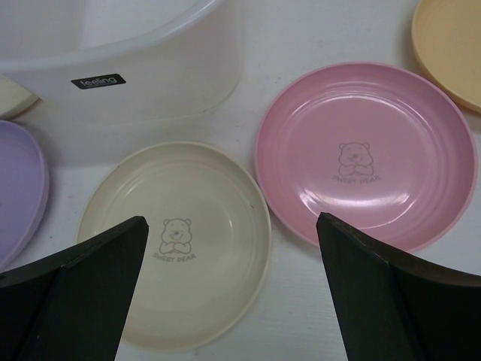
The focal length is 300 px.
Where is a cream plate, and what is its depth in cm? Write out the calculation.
Location: (176, 241)
Edge pixels: (139, 153), (223, 332)
Span in pixels = √((223 − 139)² + (332 − 153)²) = 198 px
Actual span ≈ 20.2 cm
Depth = focal length × actual span / span in pixels = 300 × 20.2 / 198 = 30.6 cm
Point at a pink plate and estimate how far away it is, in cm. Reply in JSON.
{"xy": [368, 150], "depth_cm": 30.2}
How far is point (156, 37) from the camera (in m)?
0.205
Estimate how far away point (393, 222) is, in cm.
27.9
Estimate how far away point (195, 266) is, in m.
0.296
